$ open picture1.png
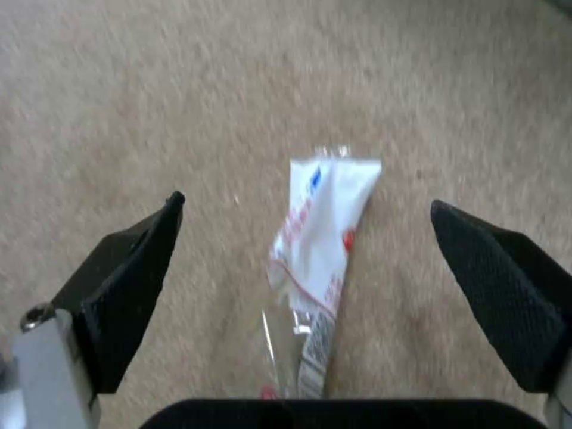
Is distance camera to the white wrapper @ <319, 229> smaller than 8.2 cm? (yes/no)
no
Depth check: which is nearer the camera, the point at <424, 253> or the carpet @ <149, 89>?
the point at <424, 253>
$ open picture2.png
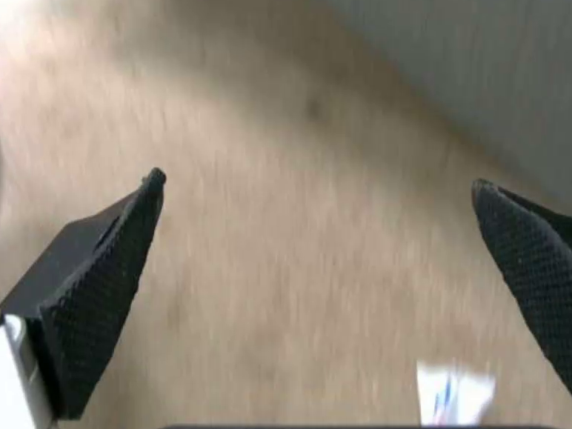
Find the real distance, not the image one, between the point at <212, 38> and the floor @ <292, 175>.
26.8 cm
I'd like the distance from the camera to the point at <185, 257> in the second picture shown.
40.7 cm
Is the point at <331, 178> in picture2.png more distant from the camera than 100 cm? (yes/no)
no
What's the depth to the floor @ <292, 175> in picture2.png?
43.8 cm
